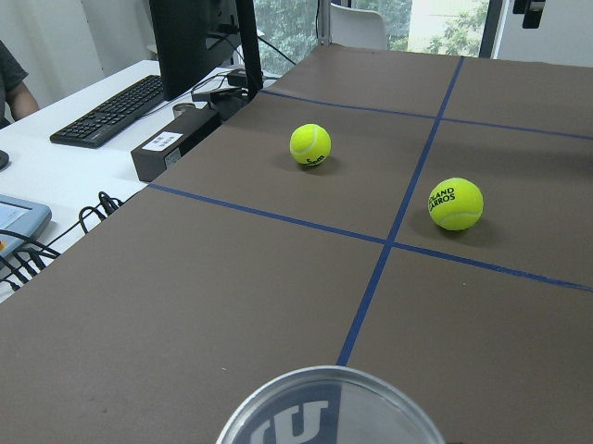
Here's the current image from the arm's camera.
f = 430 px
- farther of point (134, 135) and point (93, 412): point (134, 135)
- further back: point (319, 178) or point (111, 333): point (319, 178)
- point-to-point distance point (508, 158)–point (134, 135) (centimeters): 83.0
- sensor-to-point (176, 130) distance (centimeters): 92.7
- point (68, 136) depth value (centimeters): 103.5
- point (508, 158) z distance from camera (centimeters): 72.2
